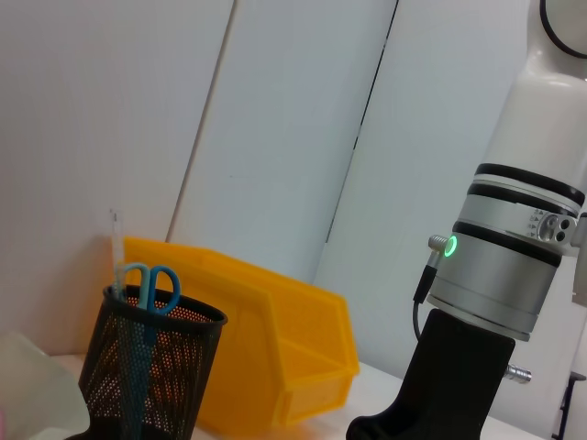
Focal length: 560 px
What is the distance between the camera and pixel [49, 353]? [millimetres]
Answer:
approximately 515 mm
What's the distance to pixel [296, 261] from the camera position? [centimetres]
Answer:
approximately 87.3 cm
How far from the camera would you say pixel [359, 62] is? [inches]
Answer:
approximately 34.2 in
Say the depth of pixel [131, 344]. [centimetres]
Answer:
approximately 33.5 cm
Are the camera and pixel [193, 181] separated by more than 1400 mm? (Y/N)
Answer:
N
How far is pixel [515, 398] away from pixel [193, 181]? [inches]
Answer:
approximately 21.0 in
